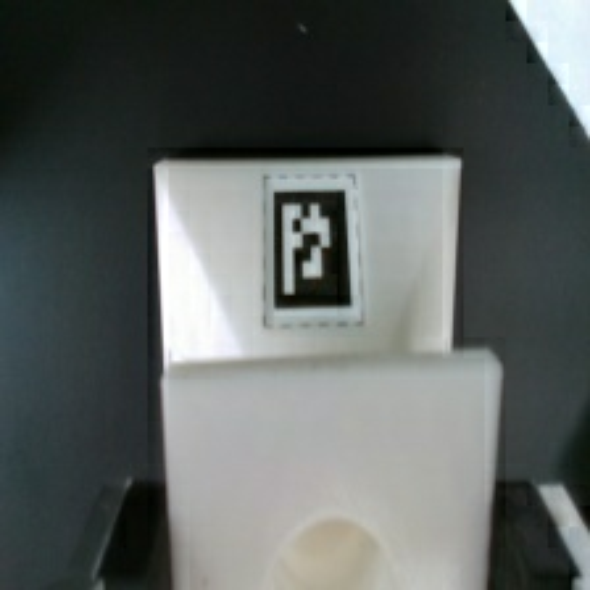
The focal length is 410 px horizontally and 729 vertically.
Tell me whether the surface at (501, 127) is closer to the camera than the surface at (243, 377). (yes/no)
No.
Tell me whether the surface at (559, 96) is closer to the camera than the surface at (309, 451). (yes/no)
No.
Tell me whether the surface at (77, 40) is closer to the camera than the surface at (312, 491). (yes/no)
No.
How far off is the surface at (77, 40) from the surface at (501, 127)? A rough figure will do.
13 cm.
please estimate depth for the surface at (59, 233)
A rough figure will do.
13 cm.
